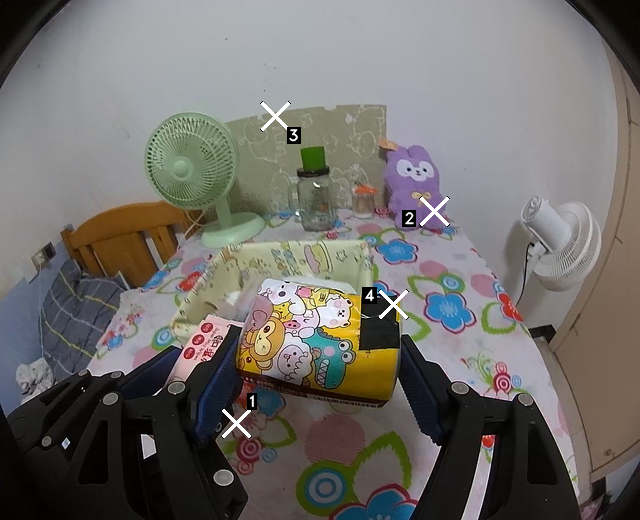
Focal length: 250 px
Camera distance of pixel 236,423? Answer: Approx. 0.214m
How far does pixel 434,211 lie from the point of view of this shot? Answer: Approx. 0.483m
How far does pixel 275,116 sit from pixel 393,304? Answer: Approx. 0.598m
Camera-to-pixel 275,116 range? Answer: Approx. 0.520m
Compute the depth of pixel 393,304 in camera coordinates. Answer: Approx. 0.108m
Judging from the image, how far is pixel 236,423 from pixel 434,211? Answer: Approx. 0.524m
